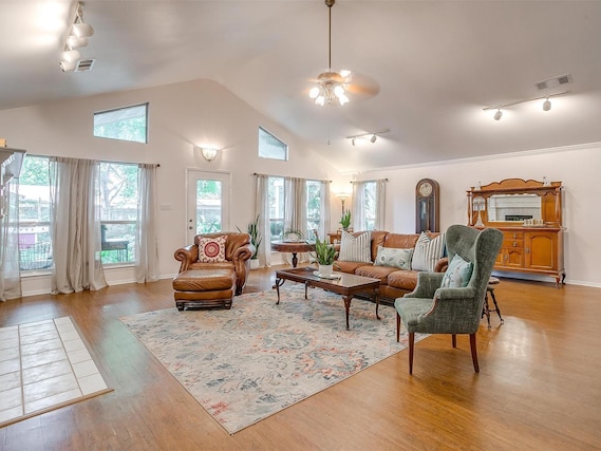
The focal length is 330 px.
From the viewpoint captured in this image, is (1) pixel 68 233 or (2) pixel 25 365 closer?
(2) pixel 25 365

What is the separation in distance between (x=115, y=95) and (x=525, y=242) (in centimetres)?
733

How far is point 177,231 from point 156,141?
167 centimetres

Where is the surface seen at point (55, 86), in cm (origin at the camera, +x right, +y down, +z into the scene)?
(-297, -169, 409)

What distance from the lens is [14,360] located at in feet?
8.98

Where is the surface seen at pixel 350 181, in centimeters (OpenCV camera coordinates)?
(134, -118, 865)

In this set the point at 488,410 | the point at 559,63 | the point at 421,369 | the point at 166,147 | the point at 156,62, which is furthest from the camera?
the point at 166,147

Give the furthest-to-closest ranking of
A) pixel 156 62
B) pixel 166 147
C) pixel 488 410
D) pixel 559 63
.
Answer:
1. pixel 166 147
2. pixel 156 62
3. pixel 559 63
4. pixel 488 410

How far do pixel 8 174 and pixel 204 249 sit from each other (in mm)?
2617

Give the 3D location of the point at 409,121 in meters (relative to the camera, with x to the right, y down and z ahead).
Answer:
(1.96, -1.85, 5.77)

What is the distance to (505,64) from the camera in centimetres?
394

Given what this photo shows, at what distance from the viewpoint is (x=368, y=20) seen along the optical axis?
3895mm

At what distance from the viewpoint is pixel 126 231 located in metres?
5.72

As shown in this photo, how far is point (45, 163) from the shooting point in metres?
5.04

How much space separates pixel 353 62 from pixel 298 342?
3.92 metres

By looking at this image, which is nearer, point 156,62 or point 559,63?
point 559,63

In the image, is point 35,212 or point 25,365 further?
point 35,212

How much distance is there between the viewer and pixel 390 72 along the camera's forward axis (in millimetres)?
4692

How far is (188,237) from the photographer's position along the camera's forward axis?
631 centimetres

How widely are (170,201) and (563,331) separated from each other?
6015mm

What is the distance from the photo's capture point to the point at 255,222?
23.4 feet

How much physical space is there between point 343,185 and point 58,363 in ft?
23.5

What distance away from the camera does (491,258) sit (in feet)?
7.94
